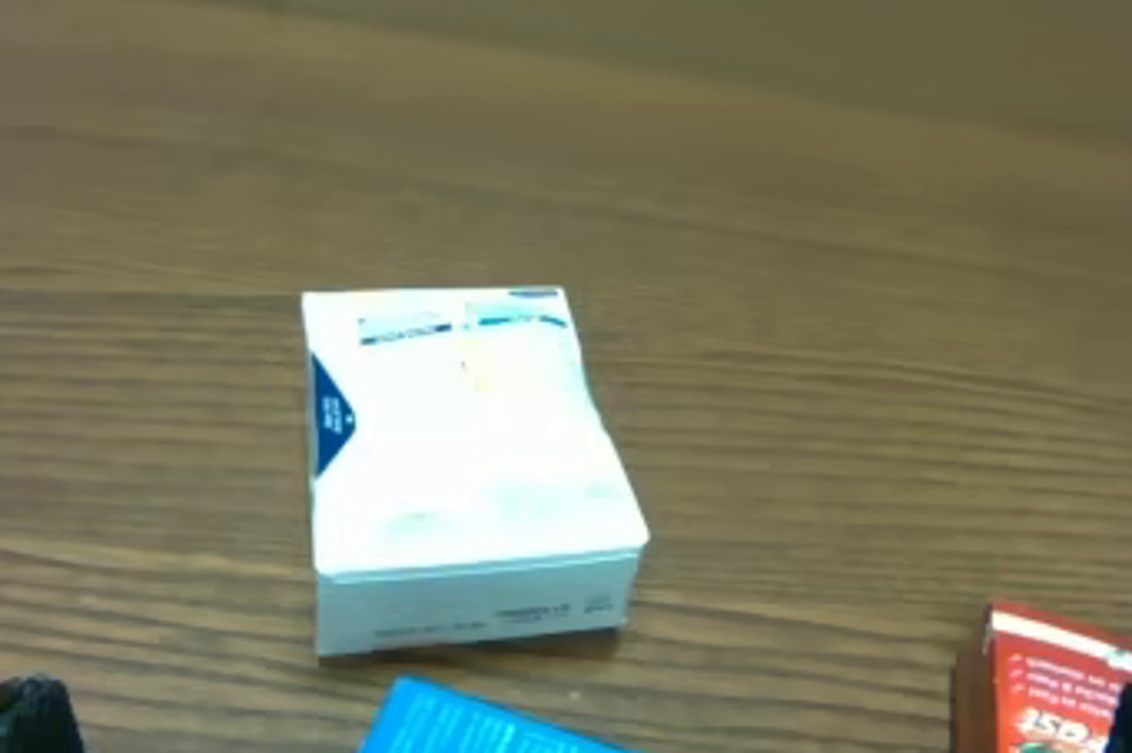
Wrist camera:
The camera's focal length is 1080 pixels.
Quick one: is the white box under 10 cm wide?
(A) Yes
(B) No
(A)
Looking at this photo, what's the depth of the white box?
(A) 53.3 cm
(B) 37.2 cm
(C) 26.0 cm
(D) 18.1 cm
(C)
